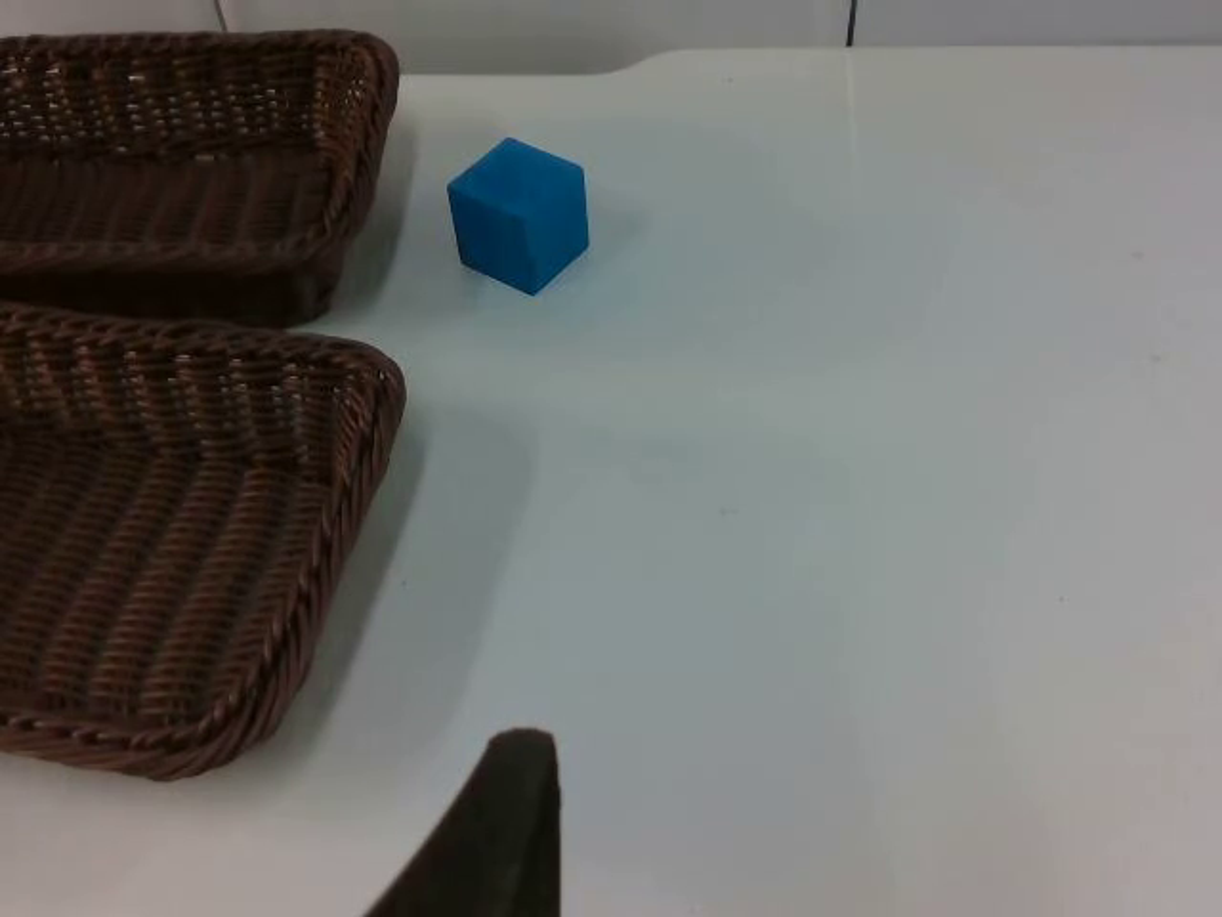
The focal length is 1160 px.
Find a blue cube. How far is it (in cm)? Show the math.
Pixel: (516, 214)
Endpoints: (450, 185), (587, 243)
Apparent span = sqrt((587 - 450)^2 + (243 - 185)^2) = 149 px
True span: about 7.6 cm
Distance = focal length * true span / apparent span = 1160 * 7.6 / 149 = 59.2 cm
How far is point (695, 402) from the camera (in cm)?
53.3
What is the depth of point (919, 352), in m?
0.546
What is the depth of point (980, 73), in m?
0.695
